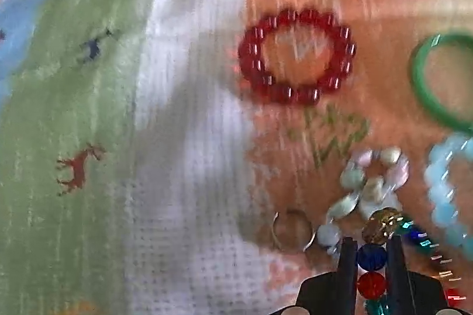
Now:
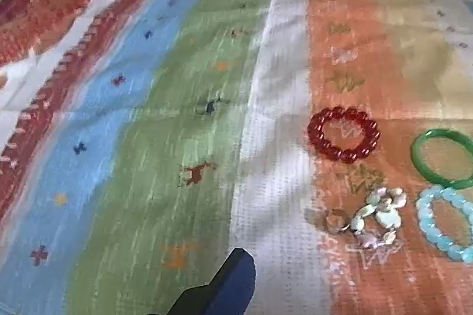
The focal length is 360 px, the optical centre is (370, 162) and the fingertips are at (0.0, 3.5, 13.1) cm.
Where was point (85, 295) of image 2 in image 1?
out of view
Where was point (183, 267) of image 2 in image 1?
out of view
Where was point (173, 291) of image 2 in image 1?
out of view
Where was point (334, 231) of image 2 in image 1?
[291, 249]
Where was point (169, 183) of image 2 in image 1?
[49, 194]
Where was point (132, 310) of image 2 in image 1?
out of view
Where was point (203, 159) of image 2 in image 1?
[86, 142]
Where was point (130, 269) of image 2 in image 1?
out of view
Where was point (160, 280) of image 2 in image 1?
out of view
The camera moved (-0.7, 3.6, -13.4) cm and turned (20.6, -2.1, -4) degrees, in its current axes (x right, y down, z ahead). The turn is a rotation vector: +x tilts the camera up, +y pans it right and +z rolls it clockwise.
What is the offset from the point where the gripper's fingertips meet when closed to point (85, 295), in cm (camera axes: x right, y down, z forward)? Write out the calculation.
In image 1: out of view, so can't triangulate
Depth ≈ 17.7 cm
Right of the camera ≈ -19.6 cm
Down from the camera ≈ 9.2 cm
From the fingertips = (right, down, depth) - fingertips = (-19.6, 9.2, 17.7) - (0.0, 3.5, 13.1) = (-19.6, 5.7, 4.6) cm
Between the fingers? no
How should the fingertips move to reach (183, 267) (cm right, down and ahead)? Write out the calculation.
In image 1: out of view, so can't triangulate
Depth ≈ 21.4 cm
Right of the camera ≈ -12.8 cm
Down from the camera ≈ 7.2 cm
From the fingertips = (right, down, depth) - fingertips = (-12.8, 7.2, 21.4) - (0.0, 3.5, 13.1) = (-12.8, 3.7, 8.3) cm
Between the fingers? no
